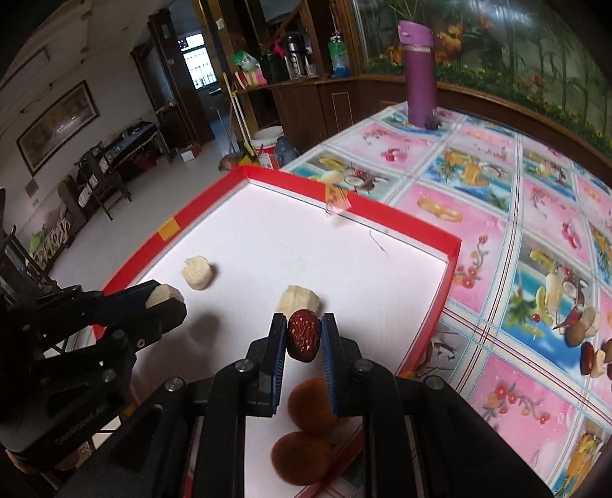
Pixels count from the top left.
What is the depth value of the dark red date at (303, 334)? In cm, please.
11.1 cm.

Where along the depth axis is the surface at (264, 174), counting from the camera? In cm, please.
26.8 cm.

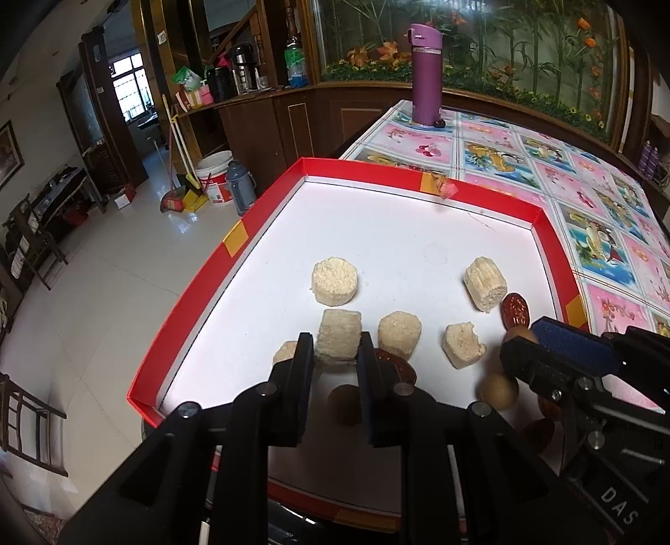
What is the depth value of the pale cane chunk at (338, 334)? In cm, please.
10.6 cm.

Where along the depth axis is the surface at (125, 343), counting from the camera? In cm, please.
100.0 cm.

